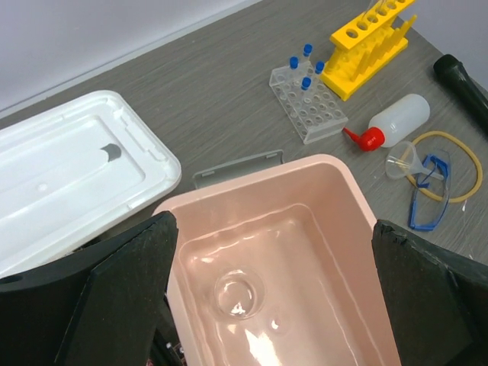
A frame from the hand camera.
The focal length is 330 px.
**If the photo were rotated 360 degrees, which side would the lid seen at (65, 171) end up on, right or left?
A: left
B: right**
A

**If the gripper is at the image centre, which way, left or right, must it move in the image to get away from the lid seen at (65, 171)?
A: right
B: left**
A

